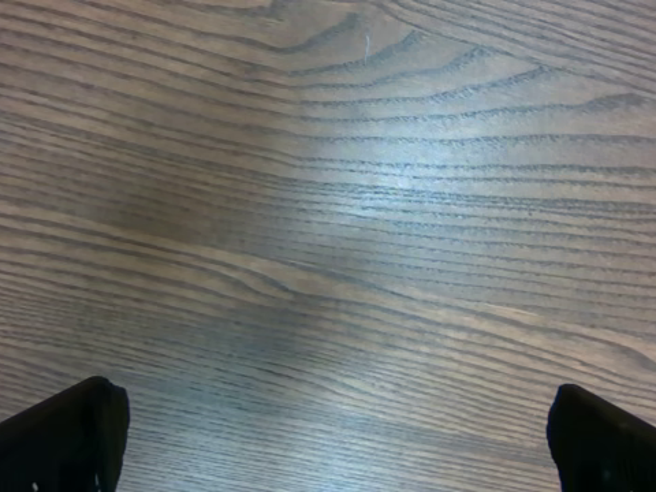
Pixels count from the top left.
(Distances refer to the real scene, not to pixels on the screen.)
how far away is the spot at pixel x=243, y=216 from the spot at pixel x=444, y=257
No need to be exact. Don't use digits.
Ten centimetres
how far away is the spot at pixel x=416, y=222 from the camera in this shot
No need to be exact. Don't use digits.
Twenty-two centimetres
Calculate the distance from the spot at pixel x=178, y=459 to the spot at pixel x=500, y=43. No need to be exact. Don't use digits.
Twenty-six centimetres
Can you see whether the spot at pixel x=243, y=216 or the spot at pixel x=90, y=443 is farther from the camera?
The spot at pixel x=243, y=216
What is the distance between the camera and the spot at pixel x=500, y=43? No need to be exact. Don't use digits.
Twenty-one centimetres
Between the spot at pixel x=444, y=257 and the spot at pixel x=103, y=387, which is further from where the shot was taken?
The spot at pixel x=444, y=257
